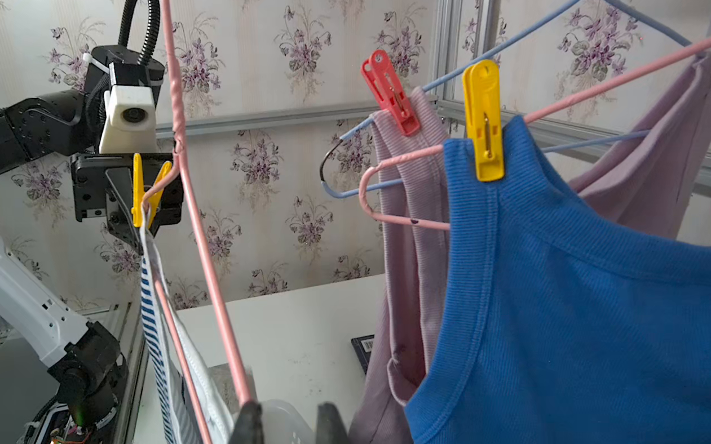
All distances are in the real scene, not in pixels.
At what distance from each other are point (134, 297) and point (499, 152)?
2.942 ft

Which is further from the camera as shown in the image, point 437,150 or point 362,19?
point 362,19

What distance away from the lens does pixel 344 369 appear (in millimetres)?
708

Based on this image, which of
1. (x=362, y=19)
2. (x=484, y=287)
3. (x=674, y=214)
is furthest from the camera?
(x=362, y=19)

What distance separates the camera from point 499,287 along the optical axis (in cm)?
25.0

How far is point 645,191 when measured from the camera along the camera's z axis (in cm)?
37.3

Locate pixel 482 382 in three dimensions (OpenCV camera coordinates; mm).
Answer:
(79, 97, 268)

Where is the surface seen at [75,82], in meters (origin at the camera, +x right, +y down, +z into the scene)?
(-0.542, -0.253, 0.642)

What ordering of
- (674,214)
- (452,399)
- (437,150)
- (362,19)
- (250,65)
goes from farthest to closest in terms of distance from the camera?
(362,19) → (250,65) → (674,214) → (452,399) → (437,150)

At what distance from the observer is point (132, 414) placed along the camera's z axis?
58.8 cm

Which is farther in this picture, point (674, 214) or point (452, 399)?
point (674, 214)

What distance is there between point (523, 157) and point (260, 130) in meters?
0.69

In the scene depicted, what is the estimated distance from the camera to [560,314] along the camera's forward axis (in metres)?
0.26

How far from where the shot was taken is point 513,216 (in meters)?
0.23

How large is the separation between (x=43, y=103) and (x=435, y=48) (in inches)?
31.05

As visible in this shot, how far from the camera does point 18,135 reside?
0.36 m

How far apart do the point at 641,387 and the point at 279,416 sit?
1.250 ft

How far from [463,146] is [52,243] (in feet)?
2.92

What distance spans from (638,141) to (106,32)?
0.80m

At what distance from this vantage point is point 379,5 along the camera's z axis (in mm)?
819

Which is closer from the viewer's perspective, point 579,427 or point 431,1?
point 579,427

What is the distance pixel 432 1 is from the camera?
0.86m

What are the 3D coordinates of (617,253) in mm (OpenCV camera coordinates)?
(137, 15, 234)
